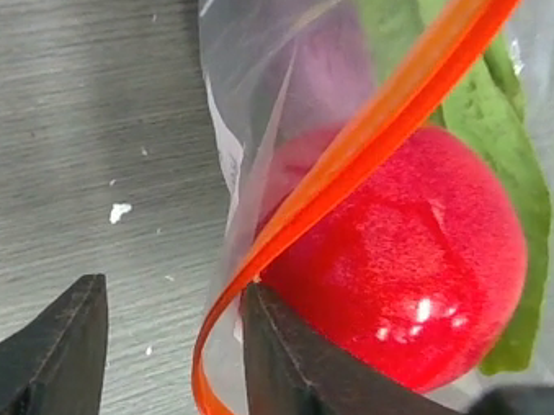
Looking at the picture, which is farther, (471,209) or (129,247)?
(129,247)

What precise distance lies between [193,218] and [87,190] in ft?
0.161

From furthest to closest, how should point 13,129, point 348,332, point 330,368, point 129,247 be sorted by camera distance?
point 129,247, point 13,129, point 348,332, point 330,368

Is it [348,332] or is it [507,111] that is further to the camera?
[507,111]

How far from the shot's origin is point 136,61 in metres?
0.261

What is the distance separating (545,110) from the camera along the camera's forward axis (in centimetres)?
38.7

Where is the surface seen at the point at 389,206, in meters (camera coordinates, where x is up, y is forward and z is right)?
(0.000, 0.148, 0.025)

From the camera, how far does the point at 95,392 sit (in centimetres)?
12.6

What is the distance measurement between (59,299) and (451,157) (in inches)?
3.92

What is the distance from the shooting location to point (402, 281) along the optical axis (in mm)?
144

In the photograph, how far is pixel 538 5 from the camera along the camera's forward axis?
1.237 ft

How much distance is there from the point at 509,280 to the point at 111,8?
0.181 m

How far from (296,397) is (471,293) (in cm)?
8.1

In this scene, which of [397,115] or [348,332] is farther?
[348,332]

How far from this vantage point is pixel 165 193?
27.2cm

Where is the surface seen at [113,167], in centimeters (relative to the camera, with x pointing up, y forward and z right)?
(1.7, 25.9, -6.8)

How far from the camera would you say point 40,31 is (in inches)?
9.42

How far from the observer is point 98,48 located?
25.2 cm

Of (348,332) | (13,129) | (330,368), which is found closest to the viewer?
(330,368)

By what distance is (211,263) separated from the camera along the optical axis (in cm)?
28.6

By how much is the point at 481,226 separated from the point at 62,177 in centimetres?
16.2

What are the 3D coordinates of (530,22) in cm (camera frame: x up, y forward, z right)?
(10.2, 37.5, 13.7)
